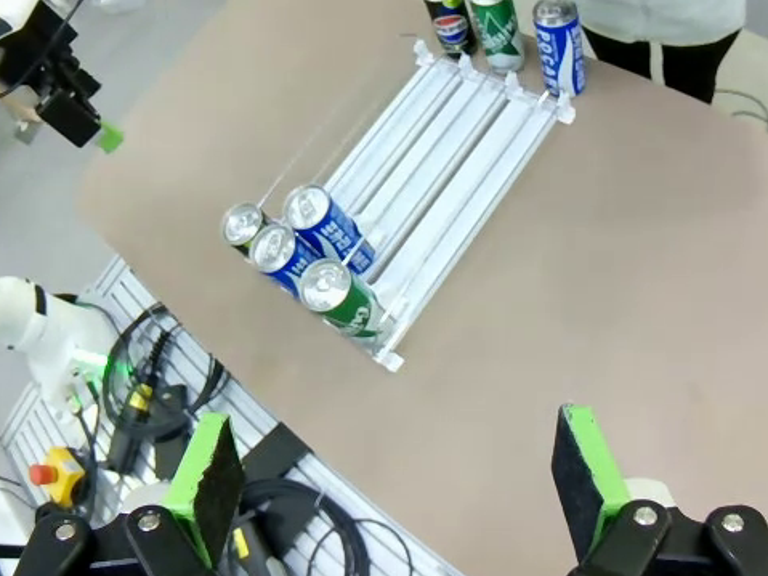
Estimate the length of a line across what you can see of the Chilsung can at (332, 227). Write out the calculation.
Actual size ~ 4.7 cm
Opposite edges: (313, 246), (346, 215)
Size in the image = sqrt((346 - 313)**2 + (246 - 215)**2) = 45 px
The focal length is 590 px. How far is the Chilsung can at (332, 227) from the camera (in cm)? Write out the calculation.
Distance = focal length * actual size / size in the image = 590 * 4.7 / 45 = 61.6 cm
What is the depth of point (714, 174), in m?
0.606
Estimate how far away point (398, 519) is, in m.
0.557
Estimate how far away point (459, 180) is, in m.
0.697
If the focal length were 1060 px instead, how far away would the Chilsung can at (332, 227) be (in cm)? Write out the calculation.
Distance = focal length * actual size / size in the image = 1060 * 4.7 / 45 = 110.7 cm
